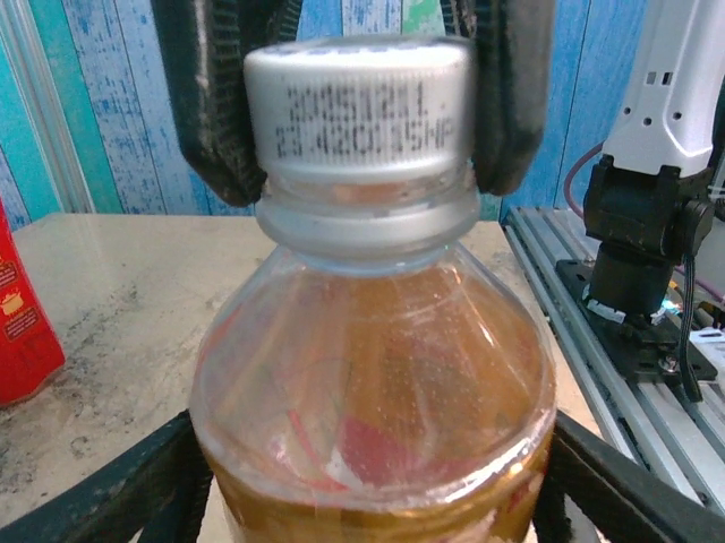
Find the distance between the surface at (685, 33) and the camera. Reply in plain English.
28.9 centimetres from the camera.
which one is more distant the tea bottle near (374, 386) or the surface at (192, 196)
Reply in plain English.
The surface at (192, 196) is deeper.
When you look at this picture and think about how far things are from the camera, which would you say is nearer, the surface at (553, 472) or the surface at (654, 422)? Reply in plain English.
Closer: the surface at (553, 472)
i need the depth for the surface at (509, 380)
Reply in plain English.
The depth is 6.6 centimetres.
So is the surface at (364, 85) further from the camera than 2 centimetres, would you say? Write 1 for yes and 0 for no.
1
